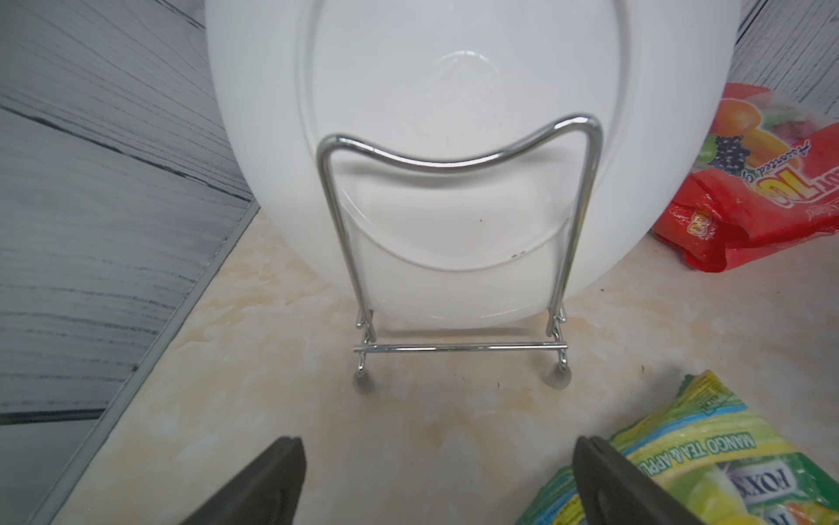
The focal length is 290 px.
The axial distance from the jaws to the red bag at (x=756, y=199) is 113 mm.
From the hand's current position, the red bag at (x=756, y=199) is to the right.
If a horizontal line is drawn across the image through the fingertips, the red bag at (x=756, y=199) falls above it.
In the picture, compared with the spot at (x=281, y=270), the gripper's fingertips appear lower.
